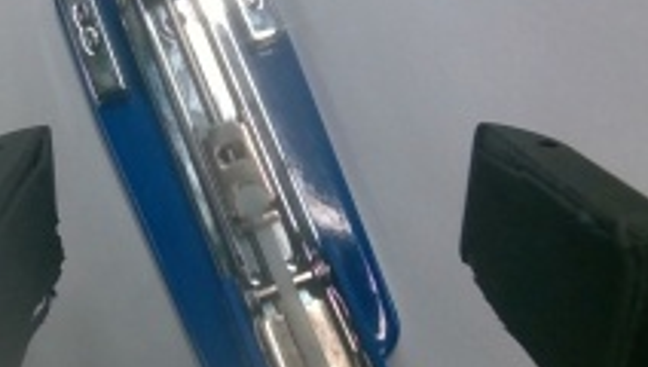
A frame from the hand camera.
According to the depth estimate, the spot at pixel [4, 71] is 17.6 centimeters from the camera.
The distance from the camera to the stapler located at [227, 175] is 14.8 centimeters.
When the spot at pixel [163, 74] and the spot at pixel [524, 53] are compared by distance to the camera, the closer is the spot at pixel [163, 74].
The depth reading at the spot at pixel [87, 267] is 16.8 centimeters.
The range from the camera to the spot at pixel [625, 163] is 19.2 centimeters.
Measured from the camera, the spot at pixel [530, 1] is 19.9 centimeters away.
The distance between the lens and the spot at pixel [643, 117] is 19.6 centimeters.
